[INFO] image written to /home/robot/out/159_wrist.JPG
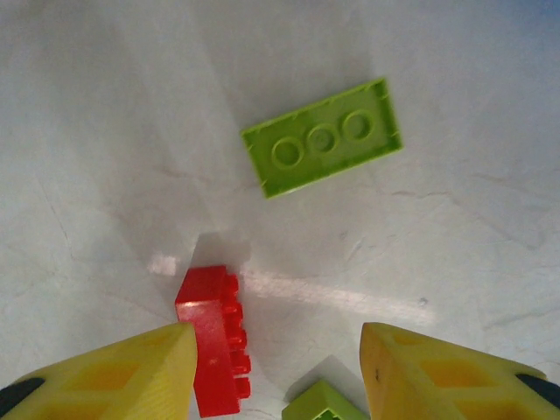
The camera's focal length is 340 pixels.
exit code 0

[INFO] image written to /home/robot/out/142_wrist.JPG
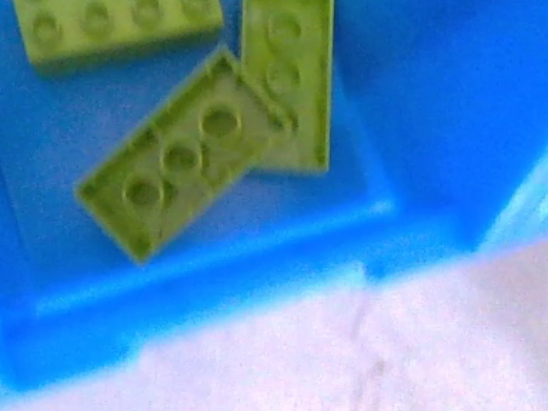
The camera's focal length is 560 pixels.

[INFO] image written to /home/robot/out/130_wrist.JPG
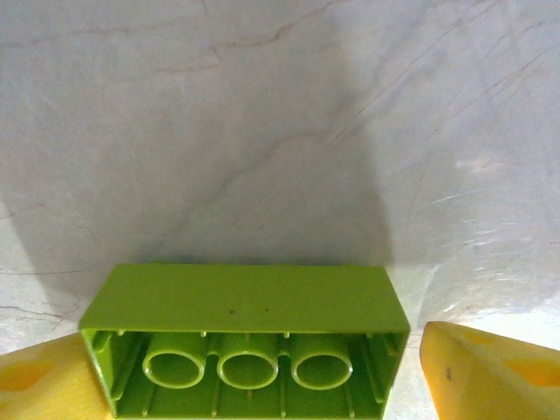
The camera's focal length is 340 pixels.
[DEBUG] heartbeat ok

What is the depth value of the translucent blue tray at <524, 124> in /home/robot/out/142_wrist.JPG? Depth: 5.1 inches.
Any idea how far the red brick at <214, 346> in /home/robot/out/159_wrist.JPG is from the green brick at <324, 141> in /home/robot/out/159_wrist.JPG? Straight line: 3.9 inches.
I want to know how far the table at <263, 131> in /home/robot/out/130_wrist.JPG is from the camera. Its depth is about 2.7 inches.
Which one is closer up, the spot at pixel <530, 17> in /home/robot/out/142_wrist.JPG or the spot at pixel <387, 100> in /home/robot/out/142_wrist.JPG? Closer: the spot at pixel <530, 17> in /home/robot/out/142_wrist.JPG
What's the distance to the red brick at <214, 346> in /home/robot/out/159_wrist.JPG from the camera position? It's about 5.9 inches away.
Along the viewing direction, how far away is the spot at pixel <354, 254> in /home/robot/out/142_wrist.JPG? Close to 6.1 inches.
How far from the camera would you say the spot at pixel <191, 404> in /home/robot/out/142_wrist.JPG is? 7.7 inches or so.
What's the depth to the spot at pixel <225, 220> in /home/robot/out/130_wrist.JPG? Its depth is about 3.1 inches.
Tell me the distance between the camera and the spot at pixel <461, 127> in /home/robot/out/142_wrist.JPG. The spot at pixel <461, 127> in /home/robot/out/142_wrist.JPG sits about 6.0 inches away.
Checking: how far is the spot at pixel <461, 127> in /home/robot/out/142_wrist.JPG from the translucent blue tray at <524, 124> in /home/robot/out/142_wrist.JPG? Somewhere around 0.9 inches.
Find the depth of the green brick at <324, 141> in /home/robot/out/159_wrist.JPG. 5.8 inches or so.
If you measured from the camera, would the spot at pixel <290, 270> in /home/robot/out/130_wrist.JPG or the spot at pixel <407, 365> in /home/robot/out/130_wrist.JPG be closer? The spot at pixel <290, 270> in /home/robot/out/130_wrist.JPG is closest.
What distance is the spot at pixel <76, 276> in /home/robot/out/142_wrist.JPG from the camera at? Close to 7.3 inches.
